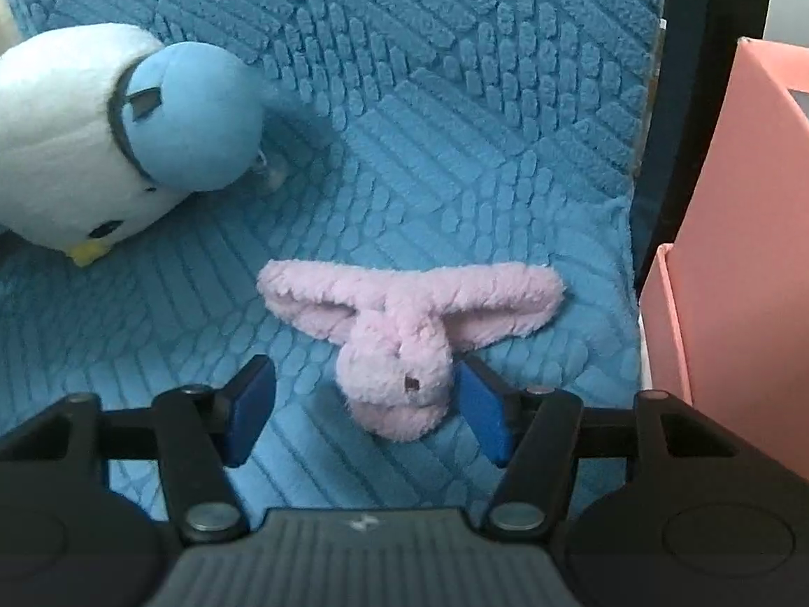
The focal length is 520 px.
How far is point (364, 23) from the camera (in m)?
0.207
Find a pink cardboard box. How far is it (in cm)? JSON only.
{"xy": [778, 266], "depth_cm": 9.4}
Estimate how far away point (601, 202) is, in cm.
21.4
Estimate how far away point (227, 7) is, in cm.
21.6
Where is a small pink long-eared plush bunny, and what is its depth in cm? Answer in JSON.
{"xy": [407, 336], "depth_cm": 16.0}
